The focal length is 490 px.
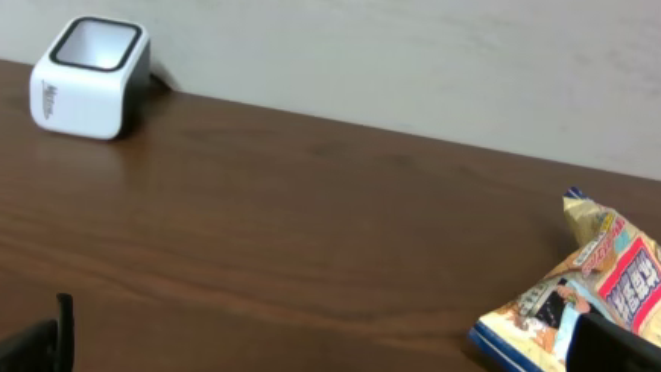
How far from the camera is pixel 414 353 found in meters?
0.32

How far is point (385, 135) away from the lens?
0.58m

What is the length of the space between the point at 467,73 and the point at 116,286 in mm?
408

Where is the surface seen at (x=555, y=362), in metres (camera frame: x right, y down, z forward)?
(0.125, 0.098, 0.279)

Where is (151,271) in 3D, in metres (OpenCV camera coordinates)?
(-0.125, 0.059, 0.337)

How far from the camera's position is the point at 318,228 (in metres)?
0.41

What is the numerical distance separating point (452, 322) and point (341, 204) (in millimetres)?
148

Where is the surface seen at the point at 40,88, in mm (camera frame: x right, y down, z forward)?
(-262, -88, 431)

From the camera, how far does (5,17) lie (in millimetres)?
549

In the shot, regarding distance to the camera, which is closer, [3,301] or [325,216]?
[3,301]

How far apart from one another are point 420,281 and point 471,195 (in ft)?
0.51

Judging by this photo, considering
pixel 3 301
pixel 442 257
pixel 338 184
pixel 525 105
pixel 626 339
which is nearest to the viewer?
pixel 626 339

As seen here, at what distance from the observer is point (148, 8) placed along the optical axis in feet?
1.74

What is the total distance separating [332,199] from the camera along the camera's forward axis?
453 mm

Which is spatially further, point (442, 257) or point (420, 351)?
point (442, 257)

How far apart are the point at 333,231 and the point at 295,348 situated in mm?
128

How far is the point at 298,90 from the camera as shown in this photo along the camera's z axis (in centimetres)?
56.3

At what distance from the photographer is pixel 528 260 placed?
0.42 meters

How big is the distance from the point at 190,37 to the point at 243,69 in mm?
68

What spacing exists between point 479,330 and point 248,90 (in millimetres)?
385

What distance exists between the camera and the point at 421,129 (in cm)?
57.5

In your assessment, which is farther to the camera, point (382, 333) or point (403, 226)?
point (403, 226)

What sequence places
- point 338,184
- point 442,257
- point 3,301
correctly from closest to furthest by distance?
point 3,301
point 442,257
point 338,184
